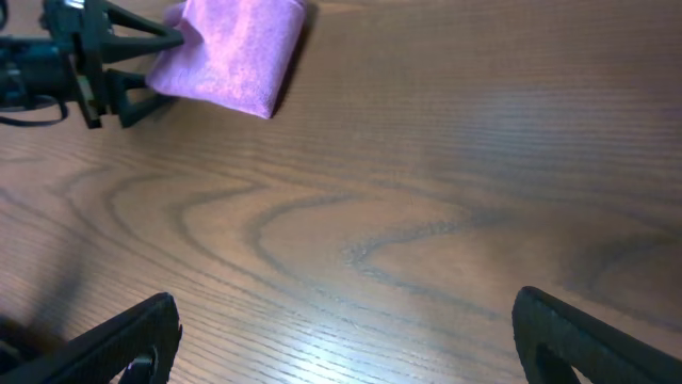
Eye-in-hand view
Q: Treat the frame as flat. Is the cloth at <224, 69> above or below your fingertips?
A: Above.
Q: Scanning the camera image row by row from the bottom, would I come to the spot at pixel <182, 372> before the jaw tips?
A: Yes.
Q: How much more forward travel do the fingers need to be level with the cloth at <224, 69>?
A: Approx. 26.3 cm.
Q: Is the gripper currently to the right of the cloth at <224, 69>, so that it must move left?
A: Yes
